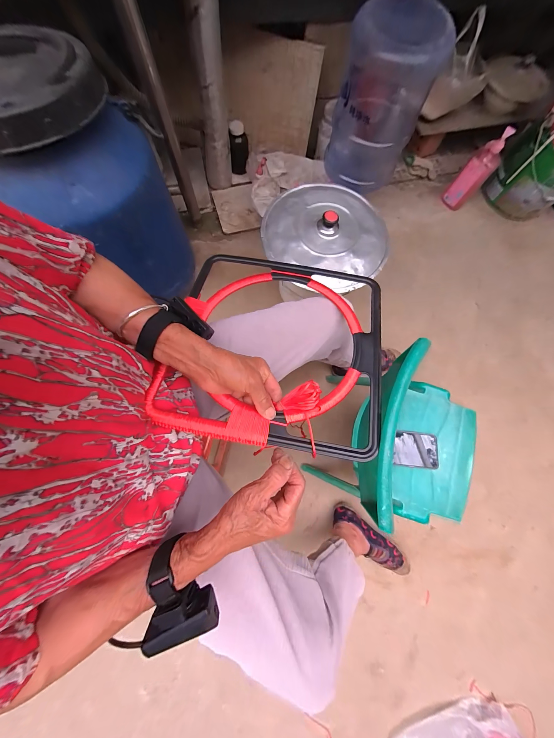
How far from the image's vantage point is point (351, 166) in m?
0.892

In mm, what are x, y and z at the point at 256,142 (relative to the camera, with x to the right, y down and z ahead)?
(-84, -945, 1020)

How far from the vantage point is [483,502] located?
79.0 cm

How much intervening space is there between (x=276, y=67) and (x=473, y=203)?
3.035 feet

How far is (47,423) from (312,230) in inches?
26.36

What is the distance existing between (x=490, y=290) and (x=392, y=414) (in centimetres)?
99.2

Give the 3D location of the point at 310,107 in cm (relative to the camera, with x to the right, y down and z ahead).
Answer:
(12.5, -97.1, 90.7)

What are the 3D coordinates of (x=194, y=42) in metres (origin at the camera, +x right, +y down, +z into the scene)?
(-0.226, -0.902, 0.674)

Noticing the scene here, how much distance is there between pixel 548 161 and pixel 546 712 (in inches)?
67.31

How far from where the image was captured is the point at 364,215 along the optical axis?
0.678m

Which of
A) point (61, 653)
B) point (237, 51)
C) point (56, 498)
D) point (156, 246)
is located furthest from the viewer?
point (237, 51)

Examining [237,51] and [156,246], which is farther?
[237,51]

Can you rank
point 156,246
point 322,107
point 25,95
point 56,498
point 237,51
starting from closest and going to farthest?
point 56,498, point 25,95, point 156,246, point 237,51, point 322,107

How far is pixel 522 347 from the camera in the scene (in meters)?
0.896

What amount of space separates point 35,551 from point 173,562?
127 mm

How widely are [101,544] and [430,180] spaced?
1.541 m

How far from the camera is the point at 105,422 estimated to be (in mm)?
238

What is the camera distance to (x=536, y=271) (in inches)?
39.57

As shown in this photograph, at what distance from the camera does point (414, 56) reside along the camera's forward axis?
1.820 ft

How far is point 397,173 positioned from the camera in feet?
3.572

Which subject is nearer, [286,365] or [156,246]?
[286,365]

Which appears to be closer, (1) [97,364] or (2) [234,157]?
(1) [97,364]

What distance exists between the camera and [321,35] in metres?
0.780
